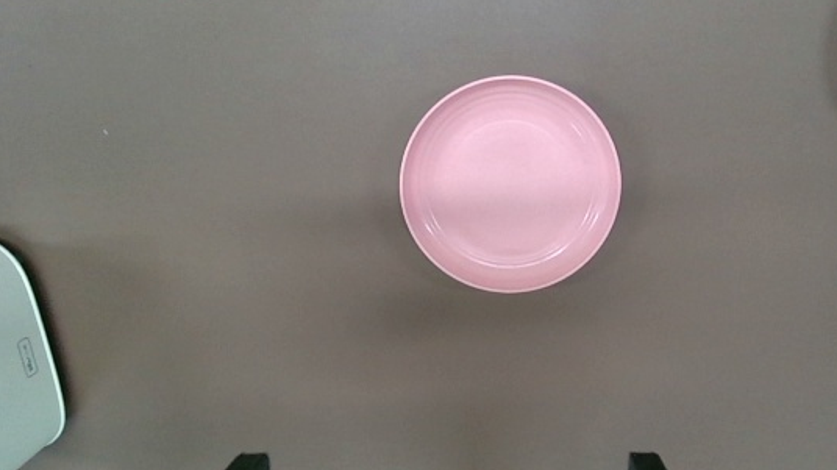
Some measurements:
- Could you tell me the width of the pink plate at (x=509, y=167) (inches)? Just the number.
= 7.7
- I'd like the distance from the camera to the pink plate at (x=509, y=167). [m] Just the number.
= 0.559
